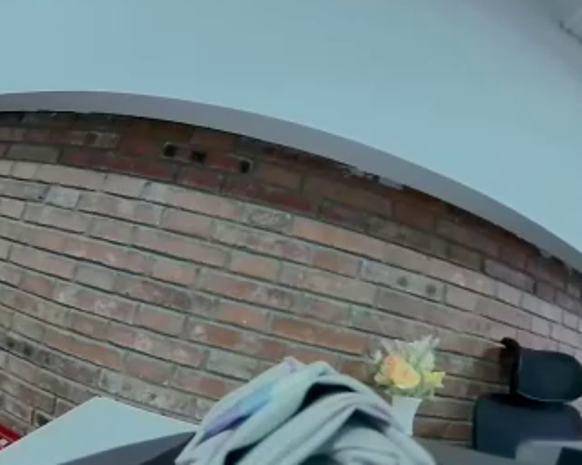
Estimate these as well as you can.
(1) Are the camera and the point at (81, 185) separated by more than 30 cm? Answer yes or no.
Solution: Yes
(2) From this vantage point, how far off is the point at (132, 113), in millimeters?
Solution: Approx. 632 mm
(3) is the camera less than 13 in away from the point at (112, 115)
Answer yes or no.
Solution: No
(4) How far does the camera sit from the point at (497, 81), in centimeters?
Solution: Approx. 71.6 cm
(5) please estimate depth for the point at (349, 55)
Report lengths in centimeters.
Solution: Approx. 64.5 cm
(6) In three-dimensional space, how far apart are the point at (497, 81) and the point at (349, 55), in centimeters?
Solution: Approx. 48.2 cm
